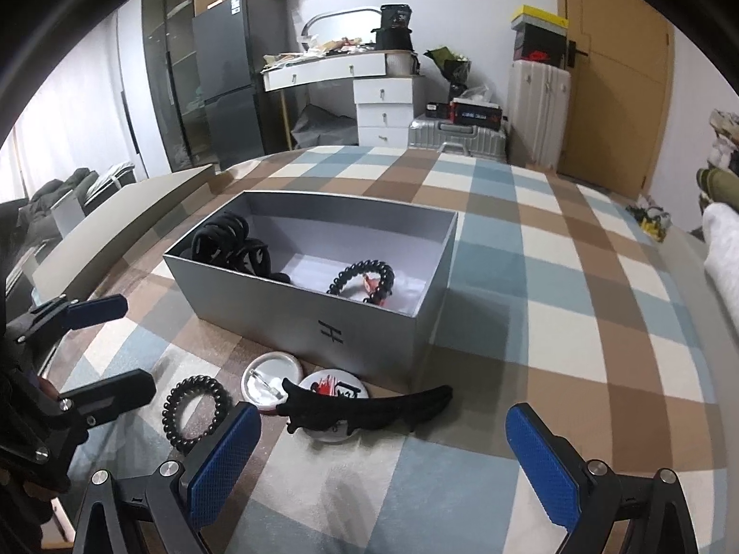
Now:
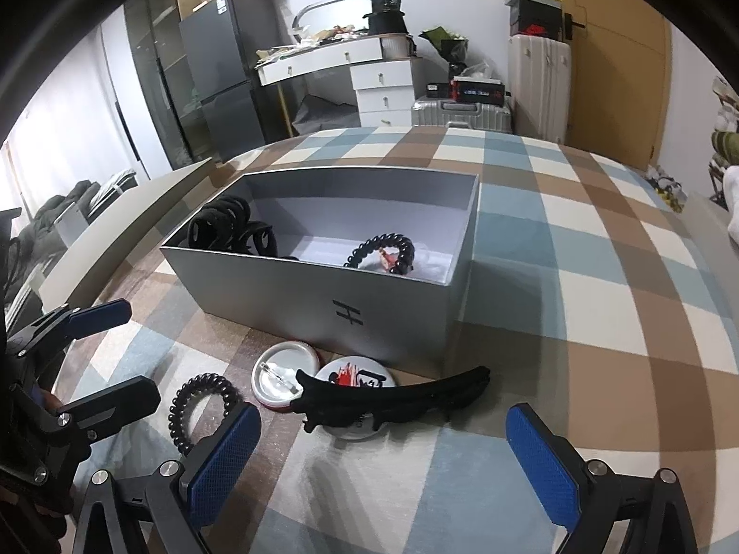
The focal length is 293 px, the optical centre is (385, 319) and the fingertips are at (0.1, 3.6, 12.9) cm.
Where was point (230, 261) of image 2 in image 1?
[228, 277]
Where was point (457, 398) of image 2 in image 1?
[421, 412]
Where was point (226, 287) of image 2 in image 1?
[222, 299]
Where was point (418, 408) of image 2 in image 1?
[387, 418]
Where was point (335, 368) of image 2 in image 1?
[316, 379]
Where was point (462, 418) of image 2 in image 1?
[424, 430]
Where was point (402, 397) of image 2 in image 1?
[373, 408]
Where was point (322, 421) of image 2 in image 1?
[303, 424]
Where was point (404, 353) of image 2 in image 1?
[377, 369]
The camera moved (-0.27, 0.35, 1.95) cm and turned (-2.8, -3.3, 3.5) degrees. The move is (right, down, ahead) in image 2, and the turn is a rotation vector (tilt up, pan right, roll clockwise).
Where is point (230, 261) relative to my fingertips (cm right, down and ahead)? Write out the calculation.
In image 1: (228, 277)
Lens distortion: significant, but it mostly cancels in the depth
With the camera's turn undone = (228, 277) rotated by (2.8, 3.3, -3.5) degrees = (245, 273)
Shift in x = 245 - 230 = 15 px
Pixels from centre = 245 - 385 = -140 px
Depth = (focal length × move right - pixels from centre × move ahead) / shift = (293 × (-0.27) - (-140) × 1.95) / 15 = (-79.11 - (-273)) / 15 = 193.89 / 15 = 12.9 cm
Right of the camera ≈ -7.8 cm
Down from the camera ≈ -2.9 cm
From the fingertips = (right, down, depth) - fingertips = (-7.8, -2.9, 12.9) - (0.1, 3.6, 12.9) = (-7.9, -6.5, 0.0) cm
Between the fingers? no
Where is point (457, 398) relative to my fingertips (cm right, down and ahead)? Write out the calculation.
In image 1: (421, 412)
Lens distortion: too large to triangulate
Estimated depth ≈ 12.2 cm
Right of the camera ≈ 3.1 cm
Down from the camera ≈ 3.5 cm
From the fingertips = (right, down, depth) - fingertips = (3.1, 3.5, 12.2) - (0.1, 3.6, 12.9) = (3.0, -0.1, -0.7) cm
Between the fingers? maybe
